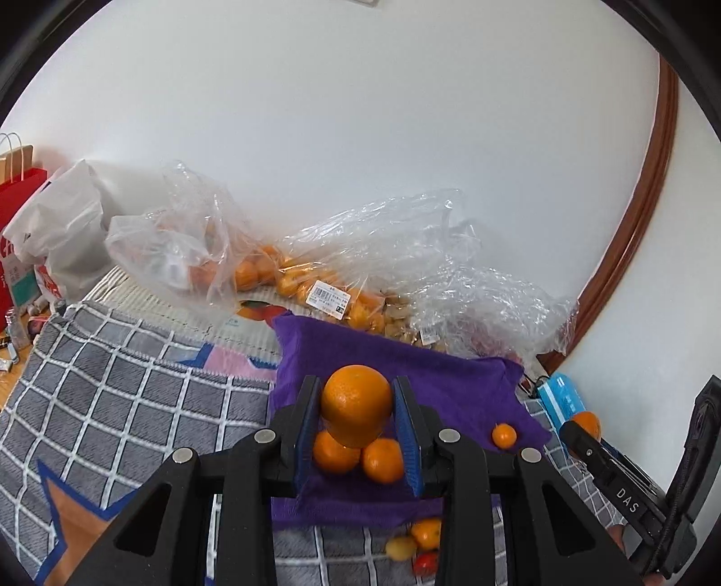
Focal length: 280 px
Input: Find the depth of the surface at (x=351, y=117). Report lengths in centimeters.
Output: 33.4 centimeters
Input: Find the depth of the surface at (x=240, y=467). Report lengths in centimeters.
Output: 6.1 centimeters
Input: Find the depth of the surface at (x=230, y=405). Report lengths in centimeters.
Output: 22.3 centimeters
